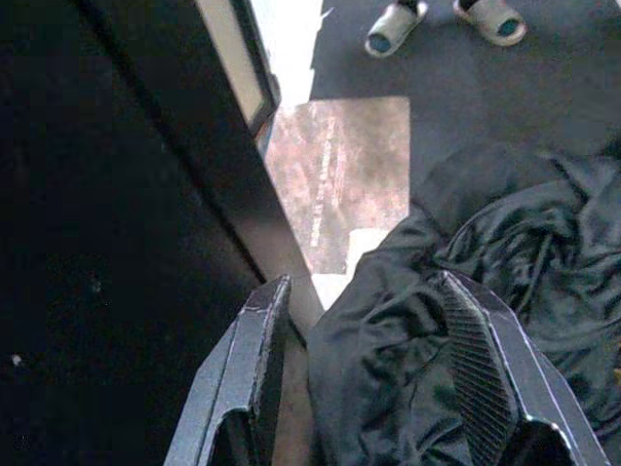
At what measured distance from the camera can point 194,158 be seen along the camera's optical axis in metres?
0.265

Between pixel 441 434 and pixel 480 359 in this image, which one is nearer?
pixel 480 359

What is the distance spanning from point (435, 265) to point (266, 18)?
3.168ft

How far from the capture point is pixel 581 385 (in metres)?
0.263

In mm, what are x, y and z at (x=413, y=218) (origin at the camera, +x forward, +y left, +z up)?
(310, -77, 11)

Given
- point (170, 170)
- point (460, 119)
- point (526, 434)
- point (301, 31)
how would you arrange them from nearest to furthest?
point (526, 434), point (170, 170), point (460, 119), point (301, 31)

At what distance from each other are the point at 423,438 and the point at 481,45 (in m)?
1.048

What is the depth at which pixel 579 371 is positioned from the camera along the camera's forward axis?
26.3 centimetres

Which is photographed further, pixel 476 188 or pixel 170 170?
pixel 476 188

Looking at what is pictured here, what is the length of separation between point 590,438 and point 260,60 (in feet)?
3.426

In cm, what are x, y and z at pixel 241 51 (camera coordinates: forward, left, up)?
(94.8, 15.7, 41.3)

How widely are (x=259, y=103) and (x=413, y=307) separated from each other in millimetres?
884

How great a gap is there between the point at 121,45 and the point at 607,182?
30.7cm

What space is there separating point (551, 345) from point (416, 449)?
4.29 inches

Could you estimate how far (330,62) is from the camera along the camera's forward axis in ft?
3.661

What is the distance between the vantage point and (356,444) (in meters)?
0.228

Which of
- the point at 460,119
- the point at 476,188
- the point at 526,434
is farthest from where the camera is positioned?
the point at 460,119

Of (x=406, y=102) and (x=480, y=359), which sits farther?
(x=406, y=102)

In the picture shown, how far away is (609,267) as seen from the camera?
0.261 meters

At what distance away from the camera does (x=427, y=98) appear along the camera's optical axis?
39.03 inches

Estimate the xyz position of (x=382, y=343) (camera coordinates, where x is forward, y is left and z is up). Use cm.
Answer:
(25.2, -4.4, -6.7)

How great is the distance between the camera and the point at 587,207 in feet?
0.899

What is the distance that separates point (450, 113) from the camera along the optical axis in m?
0.958
